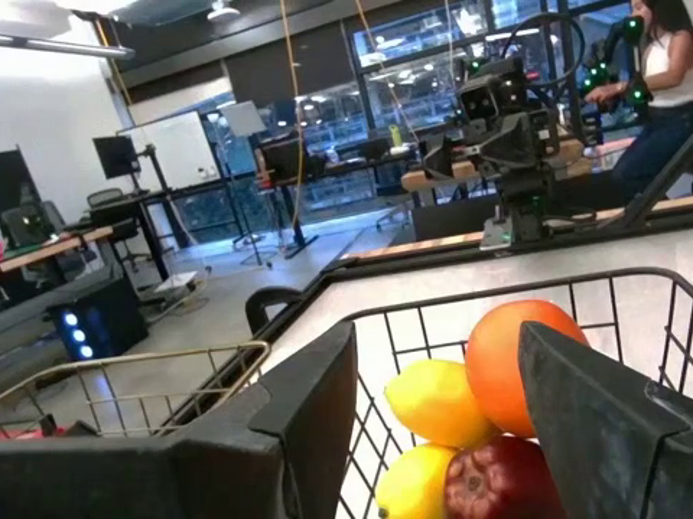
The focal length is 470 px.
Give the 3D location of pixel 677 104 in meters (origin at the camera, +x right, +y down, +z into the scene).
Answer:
(1.581, -0.744, 2.070)

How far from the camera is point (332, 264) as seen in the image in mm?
893

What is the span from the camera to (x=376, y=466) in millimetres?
351

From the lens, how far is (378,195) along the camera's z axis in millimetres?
4420

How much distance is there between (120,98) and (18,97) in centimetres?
104.6

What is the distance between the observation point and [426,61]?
4.024 m

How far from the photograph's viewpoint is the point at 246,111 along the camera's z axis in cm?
457.7

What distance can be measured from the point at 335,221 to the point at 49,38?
286.3cm

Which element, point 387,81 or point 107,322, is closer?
point 107,322

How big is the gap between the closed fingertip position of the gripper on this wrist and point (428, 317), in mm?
499

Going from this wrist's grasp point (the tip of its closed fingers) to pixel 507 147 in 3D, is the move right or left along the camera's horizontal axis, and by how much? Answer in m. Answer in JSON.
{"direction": "right", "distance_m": 0.170}

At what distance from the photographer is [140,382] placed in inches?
106.10

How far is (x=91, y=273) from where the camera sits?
342.4 centimetres

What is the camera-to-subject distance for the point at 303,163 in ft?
13.213

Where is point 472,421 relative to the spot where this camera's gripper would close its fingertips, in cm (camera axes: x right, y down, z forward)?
(5.0, 7.2, 15.1)

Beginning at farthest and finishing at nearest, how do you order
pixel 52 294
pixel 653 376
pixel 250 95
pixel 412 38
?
pixel 250 95, pixel 412 38, pixel 52 294, pixel 653 376

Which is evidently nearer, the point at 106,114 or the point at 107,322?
the point at 107,322

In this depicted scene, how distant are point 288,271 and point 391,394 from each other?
365.2cm

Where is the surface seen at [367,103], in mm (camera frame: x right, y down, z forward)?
(198, -1412, 4230)

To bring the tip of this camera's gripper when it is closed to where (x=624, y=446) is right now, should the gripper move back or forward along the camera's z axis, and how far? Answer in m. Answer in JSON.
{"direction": "back", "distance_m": 0.047}

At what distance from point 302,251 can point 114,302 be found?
65.50 inches

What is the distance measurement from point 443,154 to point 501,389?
416 mm

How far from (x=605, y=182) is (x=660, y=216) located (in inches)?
44.61

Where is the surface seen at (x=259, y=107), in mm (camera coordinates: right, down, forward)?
(-843, -1494, 4704)

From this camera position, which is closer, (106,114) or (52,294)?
(52,294)

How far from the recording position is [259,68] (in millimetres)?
4628

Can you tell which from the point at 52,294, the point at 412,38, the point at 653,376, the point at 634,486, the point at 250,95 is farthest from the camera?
the point at 250,95
